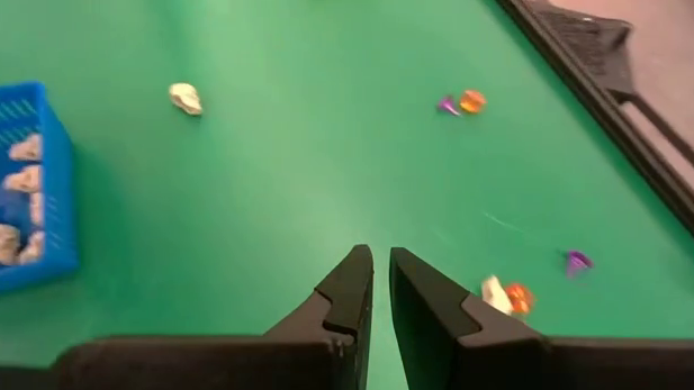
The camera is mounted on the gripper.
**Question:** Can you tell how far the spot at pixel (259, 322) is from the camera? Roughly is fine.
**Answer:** roughly 11 in

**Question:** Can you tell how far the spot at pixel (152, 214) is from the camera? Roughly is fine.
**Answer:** roughly 12 in

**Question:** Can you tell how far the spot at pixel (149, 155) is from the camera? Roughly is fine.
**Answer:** roughly 13 in

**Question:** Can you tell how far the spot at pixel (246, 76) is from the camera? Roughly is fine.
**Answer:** roughly 15 in

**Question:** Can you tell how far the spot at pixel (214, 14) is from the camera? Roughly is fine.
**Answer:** roughly 16 in

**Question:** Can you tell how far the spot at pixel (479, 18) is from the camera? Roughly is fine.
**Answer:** roughly 18 in

